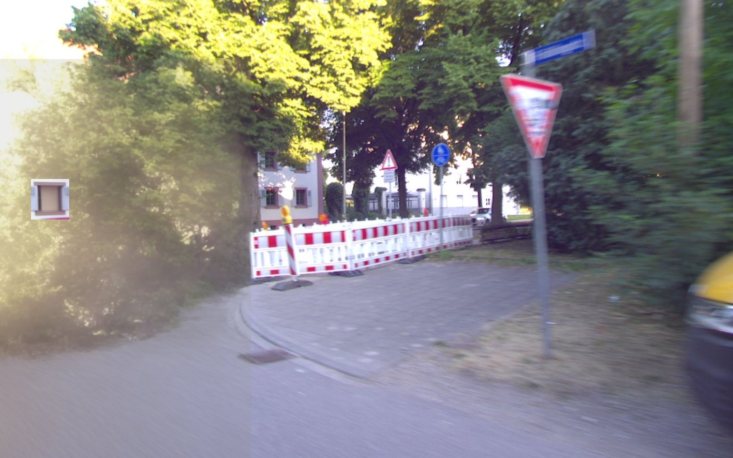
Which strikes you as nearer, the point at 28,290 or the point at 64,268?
the point at 28,290

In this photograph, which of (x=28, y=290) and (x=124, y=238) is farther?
(x=124, y=238)

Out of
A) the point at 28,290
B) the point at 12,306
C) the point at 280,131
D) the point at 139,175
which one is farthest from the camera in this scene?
the point at 139,175

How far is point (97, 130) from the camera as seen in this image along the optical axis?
20.2 metres

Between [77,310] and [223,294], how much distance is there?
241cm

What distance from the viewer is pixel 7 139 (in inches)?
1059

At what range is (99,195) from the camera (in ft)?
99.8

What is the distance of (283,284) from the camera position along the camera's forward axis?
9.79 meters

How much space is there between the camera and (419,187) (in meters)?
57.4

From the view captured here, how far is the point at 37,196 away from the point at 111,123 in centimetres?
1125

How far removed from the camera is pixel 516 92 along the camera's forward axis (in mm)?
4291

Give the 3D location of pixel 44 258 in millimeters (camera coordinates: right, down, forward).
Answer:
(-9345, 827, 14505)

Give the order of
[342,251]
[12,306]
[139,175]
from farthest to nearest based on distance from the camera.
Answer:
1. [139,175]
2. [342,251]
3. [12,306]

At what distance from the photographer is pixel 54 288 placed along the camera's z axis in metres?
11.1

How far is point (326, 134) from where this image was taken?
31.1m

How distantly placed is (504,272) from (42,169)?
28132 millimetres

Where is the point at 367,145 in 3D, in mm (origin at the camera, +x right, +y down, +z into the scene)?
(104, -5314, 31353)

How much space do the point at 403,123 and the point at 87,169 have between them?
20.1 metres

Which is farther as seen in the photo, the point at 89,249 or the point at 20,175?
the point at 20,175

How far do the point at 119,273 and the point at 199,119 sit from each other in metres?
11.2

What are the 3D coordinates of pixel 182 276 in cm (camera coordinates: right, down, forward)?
(-455, 115, 1226)

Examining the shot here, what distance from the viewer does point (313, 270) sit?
1069 centimetres

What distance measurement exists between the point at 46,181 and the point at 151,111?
11346 millimetres
